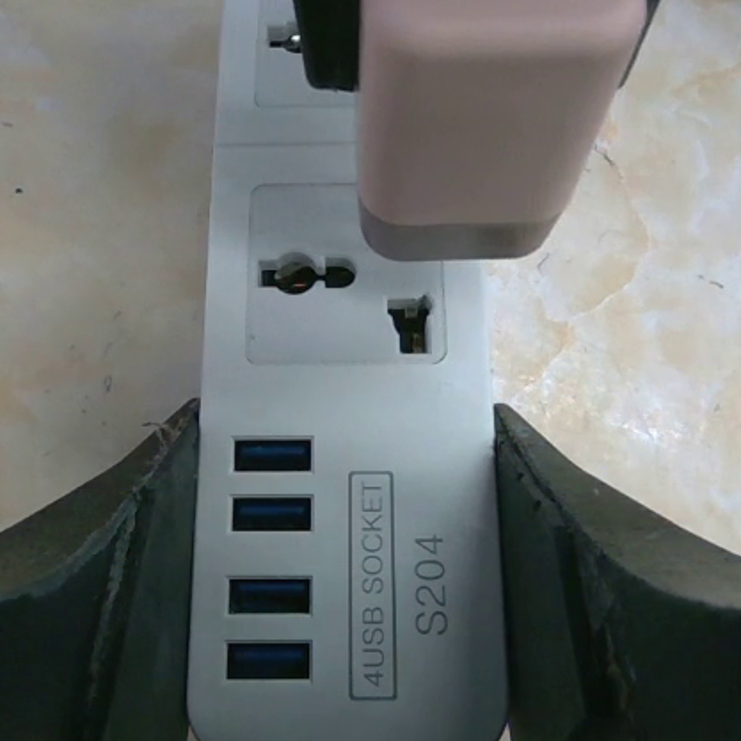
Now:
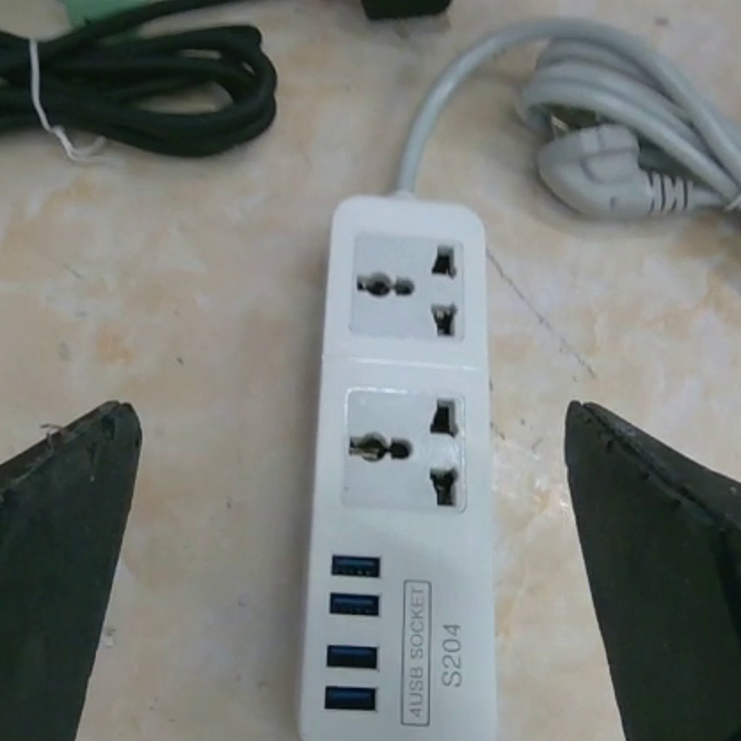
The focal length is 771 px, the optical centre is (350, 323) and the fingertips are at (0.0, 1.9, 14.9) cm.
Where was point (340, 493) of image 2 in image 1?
[243, 344]
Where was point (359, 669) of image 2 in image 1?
[282, 614]
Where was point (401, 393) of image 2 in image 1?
[339, 187]
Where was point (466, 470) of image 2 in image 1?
[444, 297]
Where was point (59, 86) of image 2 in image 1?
out of view
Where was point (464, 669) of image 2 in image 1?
[451, 605]
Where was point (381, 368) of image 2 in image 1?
[306, 154]
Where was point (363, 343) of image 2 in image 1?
[277, 123]
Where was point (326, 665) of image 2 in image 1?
[227, 611]
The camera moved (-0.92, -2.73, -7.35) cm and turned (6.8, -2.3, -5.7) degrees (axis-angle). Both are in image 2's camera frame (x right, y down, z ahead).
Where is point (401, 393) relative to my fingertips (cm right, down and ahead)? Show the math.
Match in image 1: (339, 187)
Lens distortion: small
Corrected for the turn = (339, 187) rotated by (-6.8, 2.3, 5.7) degrees = (379, 281)
Shift in y = 281 - 393 = -112 px
Pixels from centre = 281 - 323 = -42 px
Depth = (focal length * move down - pixels from centre * move ahead) / shift = (771 * (-2.73) - (-42) * (-7.35)) / (-112) = (-2104.83 - 308.7) / (-112) = -2413.53 / (-112) = 21.5 cm
Right of the camera = (x - centre x) * depth / focal length = (401 - 350) * 21.5 / 771 = 1.4 cm
Down from the camera = (y - centre y) * depth / focal length = (393 - 323) * 21.5 / 771 = 2.0 cm
Offset = (right, down, depth) - fingertips = (1.4, 2.0, 21.5) - (0.0, 1.9, 14.9) = (1.4, 0.1, 6.6) cm
Between the fingers? no
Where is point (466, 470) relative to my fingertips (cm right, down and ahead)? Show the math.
Match in image 1: (444, 297)
Lens distortion: small
Corrected for the turn = (444, 297) rotated by (-6.8, 2.3, 5.7) degrees = (474, 400)
Shift in y = 400 - 470 = -70 px
Pixels from centre = 400 - 323 = 77 px
Depth = (focal length * move down - pixels from centre * move ahead) / shift = (771 * (-2.73) - 77 * (-7.35)) / (-70) = (-2104.83 - (-565.95)) / (-70) = -1538.88 / (-70) = 22.0 cm
Right of the camera = (x - centre x) * depth / focal length = (466 - 350) * 22.0 / 771 = 3.3 cm
Down from the camera = (y - centre y) * depth / focal length = (470 - 323) * 22.0 / 771 = 4.2 cm
Offset = (right, down, depth) - fingertips = (3.3, 4.2, 22.0) - (0.0, 1.9, 14.9) = (3.3, 2.3, 7.1) cm
Between the fingers? no
